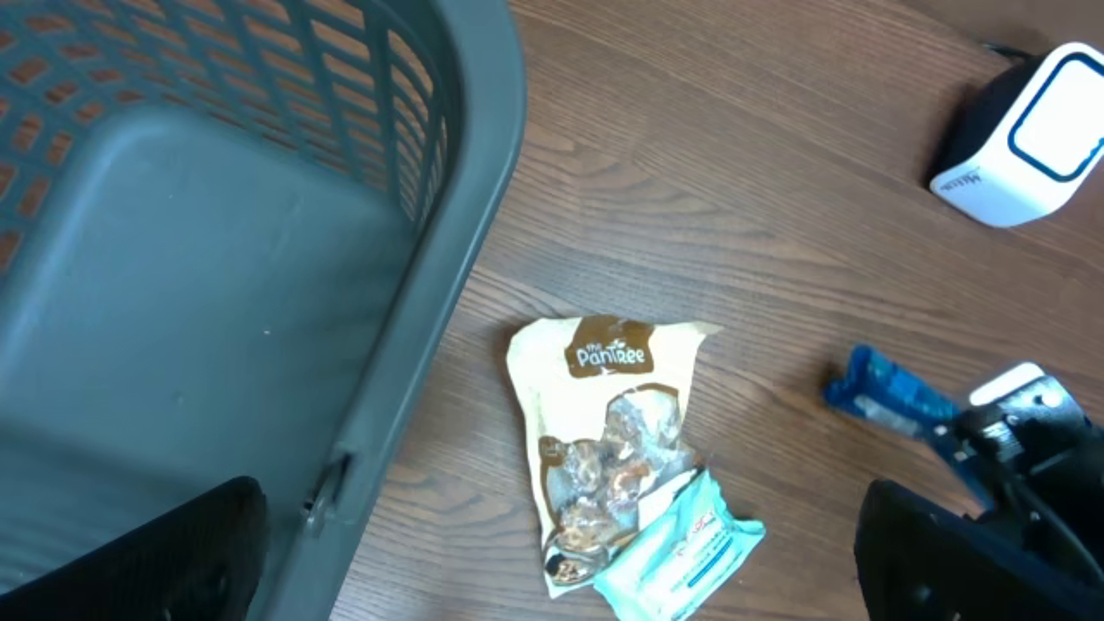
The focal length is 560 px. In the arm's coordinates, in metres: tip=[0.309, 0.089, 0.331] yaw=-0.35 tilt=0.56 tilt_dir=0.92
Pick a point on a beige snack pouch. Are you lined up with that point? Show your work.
Beige snack pouch: pixel (599, 368)
Spot straight below the gripper: (471, 389)
Offset right in the image ≈ 0.088 m
Offset up in the image ≈ 0.018 m
Image right, in the arm's axes = (cos(yaw), sin(yaw)) = (cos(-0.35), sin(-0.35)) = (0.939, -0.343)
Image up, in the arm's axes = (-sin(yaw), cos(yaw)) = (0.343, 0.939)
Move = offset right × image right + offset up × image up = 0.088 × (0.939, -0.343) + 0.018 × (0.343, 0.939) = (0.089, -0.013) m
Target = tip + move = (0.309, 0.089) + (0.089, -0.013) = (0.398, 0.076) m
Length of the move = √(0.089² + (-0.013)²) = 0.090 m
Lined up (within 0.02 m)? 0.090 ≥ 0.02, so no
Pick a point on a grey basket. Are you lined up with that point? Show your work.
Grey basket: pixel (259, 145)
Spot straight below the gripper: (471, 389)
Offset right in the image ≈ -0.152 m
Offset up in the image ≈ 0.169 m
Image right, in the arm's axes = (cos(yaw), sin(yaw)) = (cos(-0.35), sin(-0.35)) = (0.939, -0.343)
Image up, in the arm's axes = (-sin(yaw), cos(yaw)) = (0.343, 0.939)
Move = offset right × image right + offset up × image up = -0.152 × (0.939, -0.343) + 0.169 × (0.343, 0.939) = (-0.085, 0.211) m
Target = tip + move = (0.309, 0.089) + (-0.085, 0.211) = (0.224, 0.300) m
Length of the move = √((-0.085)² + 0.211²) = 0.227 m
Lined up (within 0.02 m)? 0.227 ≥ 0.02, so no
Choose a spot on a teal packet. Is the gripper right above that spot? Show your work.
Teal packet: pixel (680, 559)
Spot straight below the gripper: (471, 389)
Offset right in the image ≈ 0.153 m
Offset up in the image ≈ -0.122 m
Image right, in the arm's axes = (cos(yaw), sin(yaw)) = (cos(-0.35), sin(-0.35)) = (0.939, -0.343)
Image up, in the arm's axes = (-sin(yaw), cos(yaw)) = (0.343, 0.939)
Move = offset right × image right + offset up × image up = 0.153 × (0.939, -0.343) + (-0.122) × (0.343, 0.939) = (0.102, -0.167) m
Target = tip + move = (0.309, 0.089) + (0.102, -0.167) = (0.411, -0.078) m
Length of the move = √(0.102² + (-0.167)²) = 0.196 m
Lined up (within 0.02 m)? 0.196 ≥ 0.02, so no
